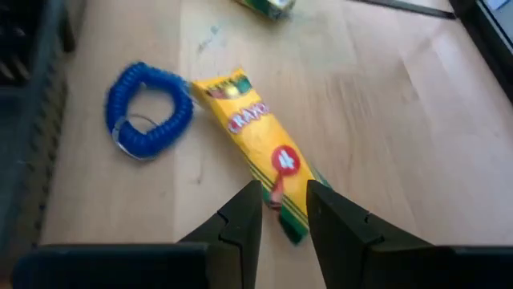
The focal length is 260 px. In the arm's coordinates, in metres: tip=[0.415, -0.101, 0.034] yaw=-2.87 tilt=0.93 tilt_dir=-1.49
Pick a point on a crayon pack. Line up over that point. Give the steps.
Crayon pack: pixel (254, 148)
Going straight down, the gripper lands at: (274, 199)
Error right in the image ≈ -0.012 m
Error up in the image ≈ 0.022 m
Image right, in the arm's axes = (cos(yaw), sin(yaw)) = (cos(-2.87), sin(-2.87)) = (-0.963, -0.268)
Image up, in the arm's axes = (-sin(yaw), cos(yaw)) = (0.268, -0.963)
Move = error right * image right + error up * image up = -0.012 * (-0.963, -0.268) + 0.022 * (0.268, -0.963) = (0.017, -0.018) m
New position = tip + move = (0.415, -0.101) + (0.017, -0.018) = (0.432, -0.119) m
Distance to move = sqrt(0.017^2 + (-0.018)^2) = 0.025 m
Lined up before the move (within 0.02 m)? 0.025 >= 0.02, so no
